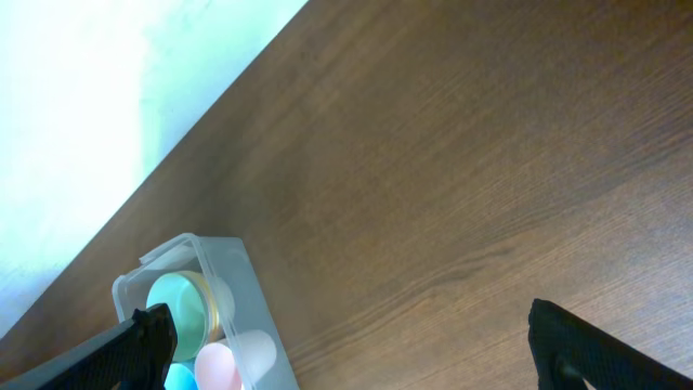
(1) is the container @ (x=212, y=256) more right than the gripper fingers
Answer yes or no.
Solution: no
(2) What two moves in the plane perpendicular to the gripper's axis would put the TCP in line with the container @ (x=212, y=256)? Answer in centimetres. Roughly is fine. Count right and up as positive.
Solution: (-17, -19)
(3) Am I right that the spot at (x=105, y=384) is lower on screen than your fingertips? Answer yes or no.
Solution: yes
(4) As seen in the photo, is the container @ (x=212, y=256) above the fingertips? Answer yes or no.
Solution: yes
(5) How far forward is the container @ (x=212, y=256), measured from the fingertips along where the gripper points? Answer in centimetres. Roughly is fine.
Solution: 30
